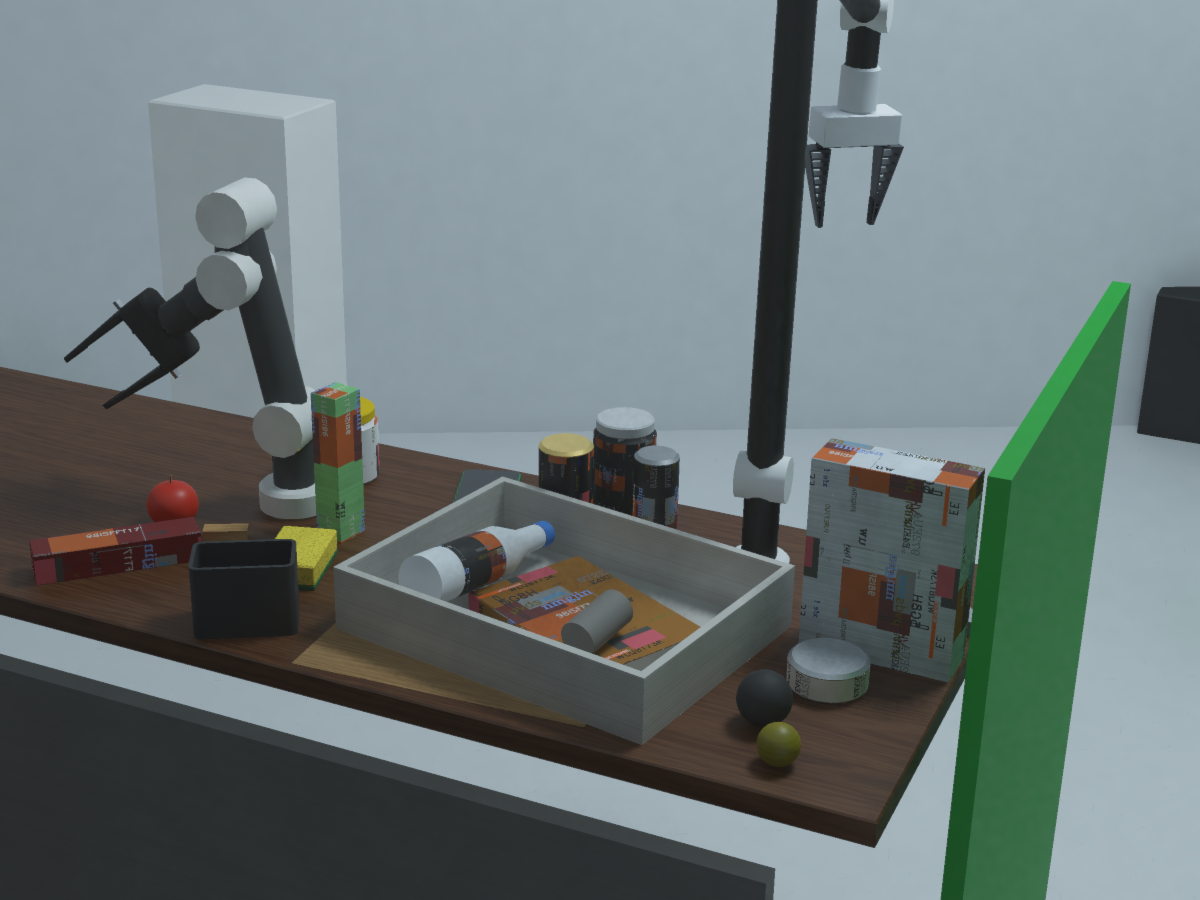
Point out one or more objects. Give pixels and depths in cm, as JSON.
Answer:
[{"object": "box", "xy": [891, 555], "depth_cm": 187.2}, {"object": "block", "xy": [225, 532], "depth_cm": 216.8}]

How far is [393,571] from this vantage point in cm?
202.5

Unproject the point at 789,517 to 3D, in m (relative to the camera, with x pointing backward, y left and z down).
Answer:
(-4.148, -0.434, 0.155)

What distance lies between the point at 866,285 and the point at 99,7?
1.935 metres

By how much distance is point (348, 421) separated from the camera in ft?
6.981

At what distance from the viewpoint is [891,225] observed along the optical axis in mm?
4446

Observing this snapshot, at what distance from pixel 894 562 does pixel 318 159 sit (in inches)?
75.74

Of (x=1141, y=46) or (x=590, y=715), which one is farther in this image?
(x=1141, y=46)

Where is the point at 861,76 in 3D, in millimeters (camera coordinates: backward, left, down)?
(-2275, -329, -469)

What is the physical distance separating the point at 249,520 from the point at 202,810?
0.767m

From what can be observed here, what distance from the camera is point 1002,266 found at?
450.8cm

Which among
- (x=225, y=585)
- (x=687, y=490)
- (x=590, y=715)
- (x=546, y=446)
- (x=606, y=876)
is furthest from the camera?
(x=687, y=490)

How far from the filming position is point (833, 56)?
168.18 inches

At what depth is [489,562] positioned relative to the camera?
6.534 feet

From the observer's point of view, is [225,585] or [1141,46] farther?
[1141,46]

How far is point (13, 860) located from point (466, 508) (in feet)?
2.244

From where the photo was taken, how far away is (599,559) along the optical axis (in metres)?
2.118

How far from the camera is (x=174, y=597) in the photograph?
2039 mm
